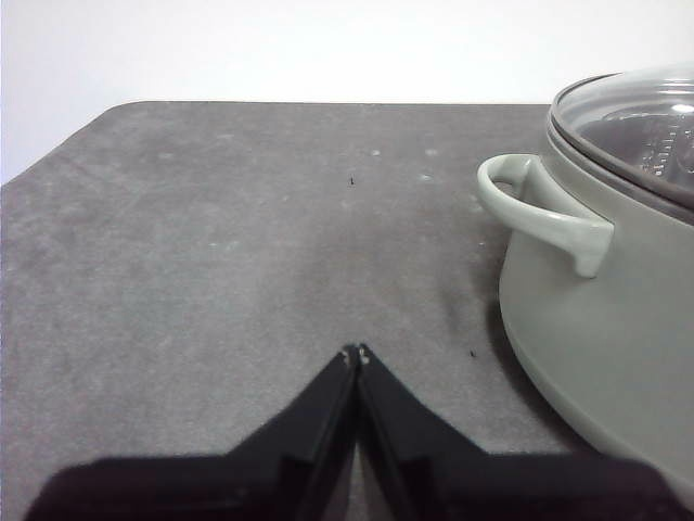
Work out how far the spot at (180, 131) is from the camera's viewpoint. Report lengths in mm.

about 630 millimetres

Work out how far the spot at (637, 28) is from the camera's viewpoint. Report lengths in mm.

about 692 millimetres

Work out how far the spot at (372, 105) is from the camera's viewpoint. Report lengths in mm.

about 725 millimetres

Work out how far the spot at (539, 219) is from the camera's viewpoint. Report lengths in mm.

about 190 millimetres

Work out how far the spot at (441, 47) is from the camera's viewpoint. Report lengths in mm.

about 702 millimetres

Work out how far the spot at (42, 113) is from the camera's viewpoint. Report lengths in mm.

about 737 millimetres

